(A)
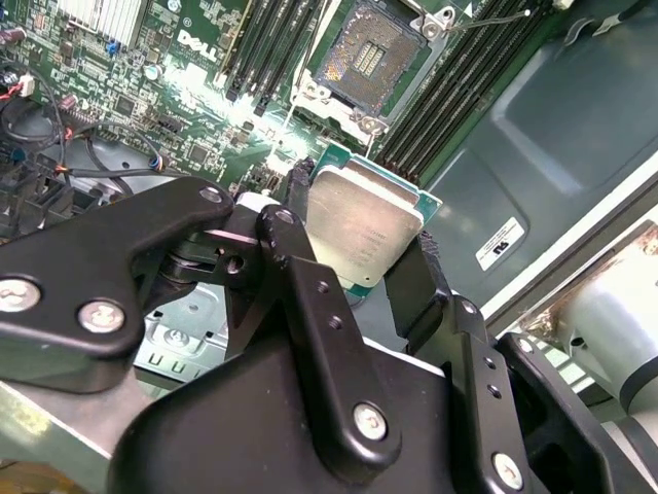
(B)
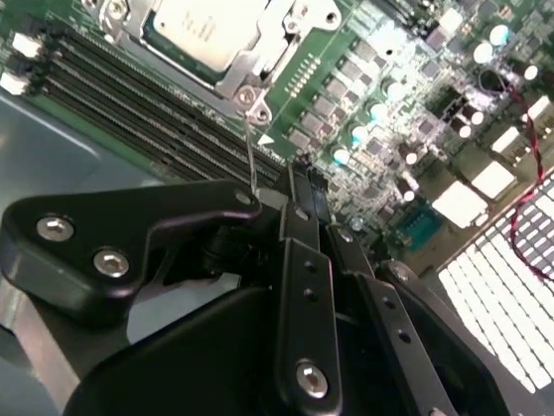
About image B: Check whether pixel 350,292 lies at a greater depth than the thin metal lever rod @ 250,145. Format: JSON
{"value": false}
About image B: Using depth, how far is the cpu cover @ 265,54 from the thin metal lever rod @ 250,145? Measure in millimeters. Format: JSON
{"value_mm": 47}
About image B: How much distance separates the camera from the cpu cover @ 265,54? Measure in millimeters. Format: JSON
{"value_mm": 182}
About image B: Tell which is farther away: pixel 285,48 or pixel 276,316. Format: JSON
{"value": "pixel 285,48"}
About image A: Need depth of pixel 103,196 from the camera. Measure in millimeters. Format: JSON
{"value_mm": 303}
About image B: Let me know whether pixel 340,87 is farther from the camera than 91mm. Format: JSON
{"value": true}
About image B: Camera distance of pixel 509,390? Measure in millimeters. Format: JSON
{"value_mm": 85}
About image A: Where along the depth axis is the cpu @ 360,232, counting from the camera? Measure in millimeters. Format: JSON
{"value_mm": 147}
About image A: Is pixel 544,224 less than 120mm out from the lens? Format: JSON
{"value": false}
